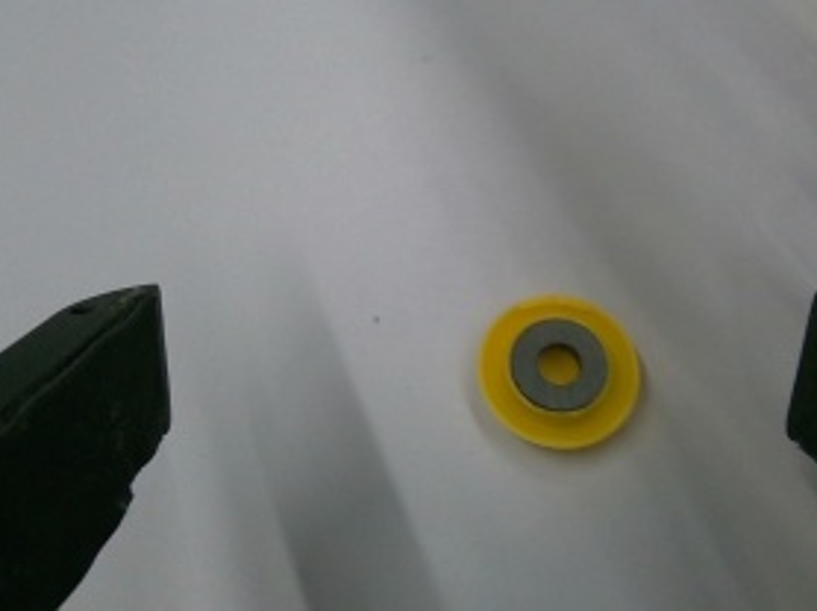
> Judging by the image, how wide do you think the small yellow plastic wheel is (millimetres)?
Roughly 29 mm.
